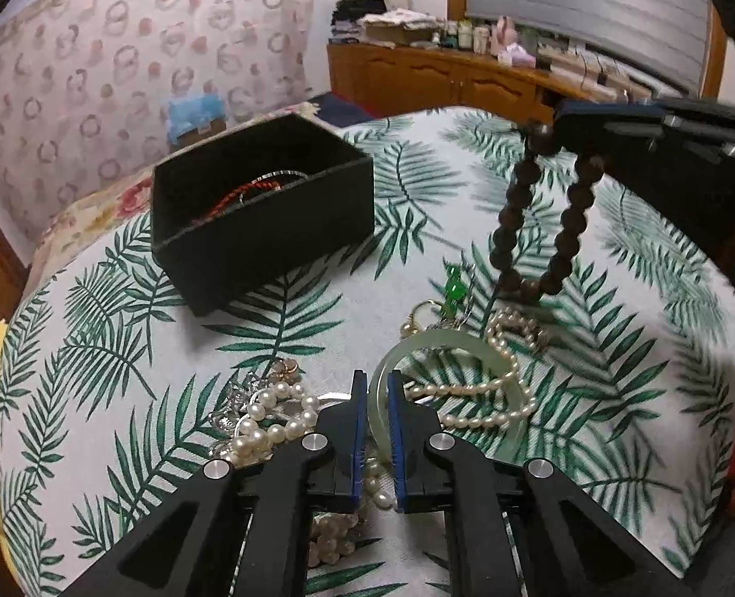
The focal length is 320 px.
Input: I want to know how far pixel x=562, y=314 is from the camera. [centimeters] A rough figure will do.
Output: 16
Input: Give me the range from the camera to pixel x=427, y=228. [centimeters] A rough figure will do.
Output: 21
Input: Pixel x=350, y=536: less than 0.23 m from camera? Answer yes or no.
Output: Yes.
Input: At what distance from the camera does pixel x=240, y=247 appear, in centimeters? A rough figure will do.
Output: 16
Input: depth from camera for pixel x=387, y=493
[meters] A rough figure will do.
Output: 0.11
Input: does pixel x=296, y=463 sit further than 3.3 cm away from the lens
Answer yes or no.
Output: Yes.
